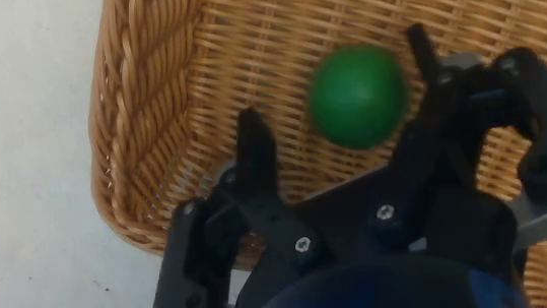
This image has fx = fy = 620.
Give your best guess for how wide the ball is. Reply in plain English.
Around 43 mm across.
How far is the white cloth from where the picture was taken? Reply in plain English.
The camera is 313 mm from the white cloth.
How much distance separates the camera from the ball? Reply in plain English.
That's 257 mm.
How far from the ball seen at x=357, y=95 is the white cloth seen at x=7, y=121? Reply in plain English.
My estimate is 177 mm.
